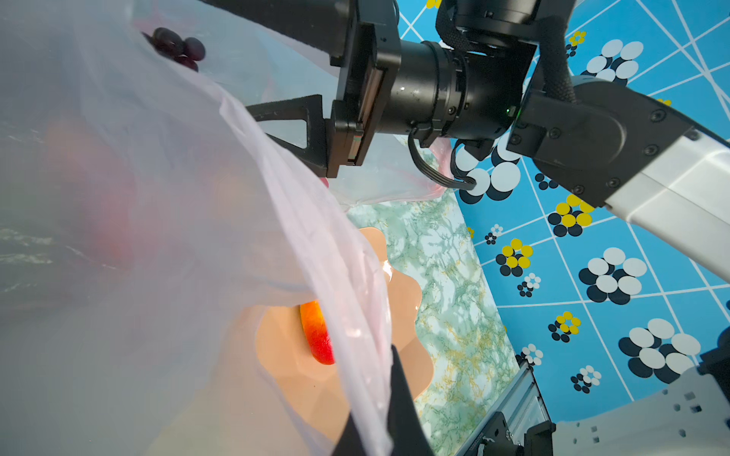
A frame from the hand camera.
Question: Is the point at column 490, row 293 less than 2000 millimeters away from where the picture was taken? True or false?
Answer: True

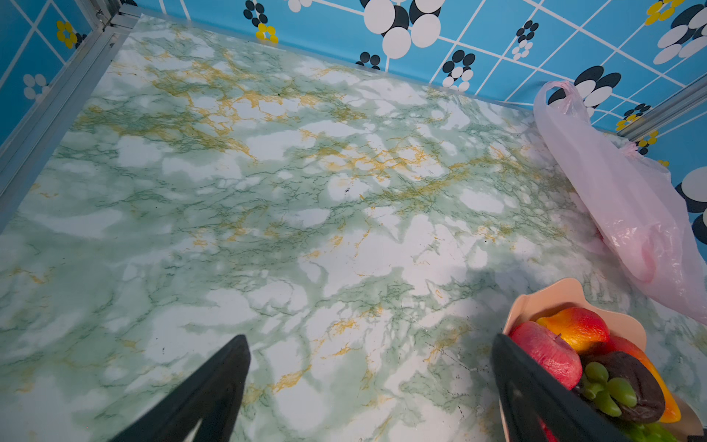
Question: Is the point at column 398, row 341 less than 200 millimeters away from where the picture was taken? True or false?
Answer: False

